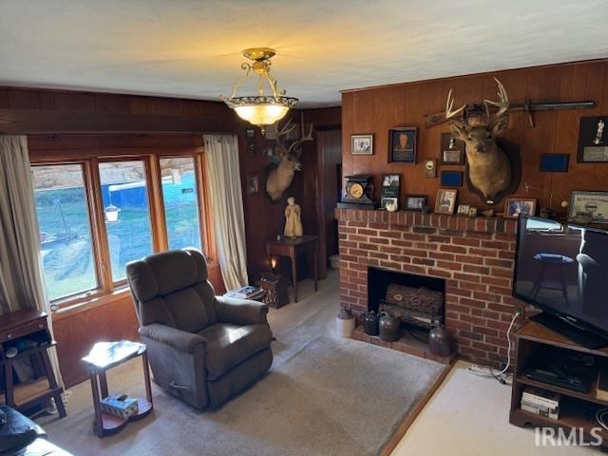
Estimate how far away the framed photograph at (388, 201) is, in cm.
378.2
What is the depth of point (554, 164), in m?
3.010
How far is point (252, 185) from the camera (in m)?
5.084
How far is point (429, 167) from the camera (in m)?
3.551
